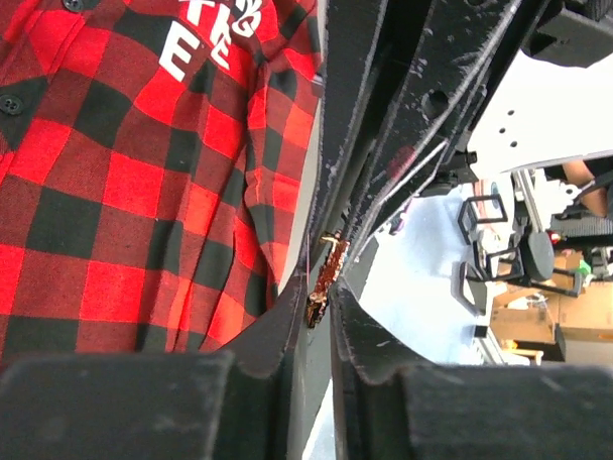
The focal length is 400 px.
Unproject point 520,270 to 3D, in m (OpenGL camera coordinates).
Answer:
(0.494, -0.094, -0.891)

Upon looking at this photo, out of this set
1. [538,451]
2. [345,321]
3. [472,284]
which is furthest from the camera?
[472,284]

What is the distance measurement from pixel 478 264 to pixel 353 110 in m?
0.81

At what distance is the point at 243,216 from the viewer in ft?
1.23

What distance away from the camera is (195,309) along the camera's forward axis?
1.054 feet

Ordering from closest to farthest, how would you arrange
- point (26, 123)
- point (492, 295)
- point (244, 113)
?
point (26, 123)
point (244, 113)
point (492, 295)

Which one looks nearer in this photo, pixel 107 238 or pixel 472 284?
pixel 107 238

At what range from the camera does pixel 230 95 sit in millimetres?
376

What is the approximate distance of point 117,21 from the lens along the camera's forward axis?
11.02 inches

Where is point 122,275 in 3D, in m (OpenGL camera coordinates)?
(-0.132, -0.033, -0.284)

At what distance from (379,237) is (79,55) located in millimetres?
411

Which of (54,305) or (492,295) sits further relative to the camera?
(492,295)

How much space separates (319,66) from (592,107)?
0.28 metres

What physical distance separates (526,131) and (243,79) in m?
0.29

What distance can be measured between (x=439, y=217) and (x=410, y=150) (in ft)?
2.10

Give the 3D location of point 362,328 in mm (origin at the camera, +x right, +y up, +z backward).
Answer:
(13, -23, -92)

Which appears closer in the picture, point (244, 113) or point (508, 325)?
point (244, 113)

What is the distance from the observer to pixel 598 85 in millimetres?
367

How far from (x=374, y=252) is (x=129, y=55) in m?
0.38

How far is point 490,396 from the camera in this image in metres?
0.03

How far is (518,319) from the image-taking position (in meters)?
2.99

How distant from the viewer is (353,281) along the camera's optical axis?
0.50m

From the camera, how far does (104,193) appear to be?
0.28 metres
